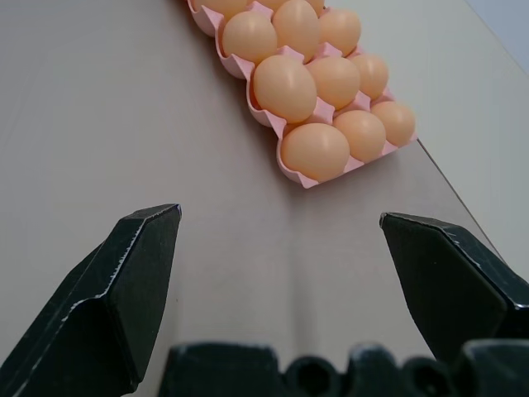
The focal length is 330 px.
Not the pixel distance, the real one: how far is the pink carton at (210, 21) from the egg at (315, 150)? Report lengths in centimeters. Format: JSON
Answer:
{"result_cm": 11.8}
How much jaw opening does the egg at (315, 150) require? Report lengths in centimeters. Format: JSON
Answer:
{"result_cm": 4.2}
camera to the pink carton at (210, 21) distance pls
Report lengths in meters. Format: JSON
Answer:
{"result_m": 0.225}
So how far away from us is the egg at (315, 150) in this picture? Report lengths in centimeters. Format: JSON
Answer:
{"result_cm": 20.2}
